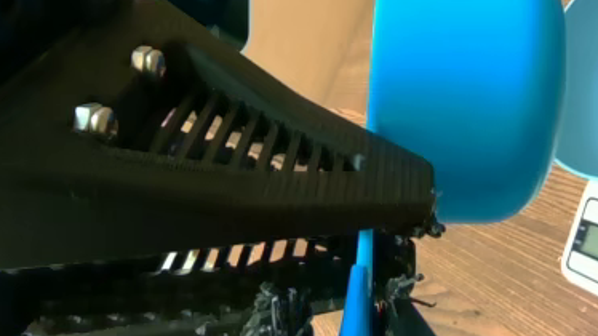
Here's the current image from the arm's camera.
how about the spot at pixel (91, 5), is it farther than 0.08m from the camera Yes.
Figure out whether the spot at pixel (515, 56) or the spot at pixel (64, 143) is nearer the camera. The spot at pixel (64, 143) sits closer.
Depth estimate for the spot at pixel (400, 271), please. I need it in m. 0.107m or so.
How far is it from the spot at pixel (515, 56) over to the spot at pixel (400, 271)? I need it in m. Straight line: 0.050m.
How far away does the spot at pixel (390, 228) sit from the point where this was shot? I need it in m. About 0.095m.
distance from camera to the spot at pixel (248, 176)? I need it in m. Close to 0.088m.
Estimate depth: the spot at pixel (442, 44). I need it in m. That's 0.105m.
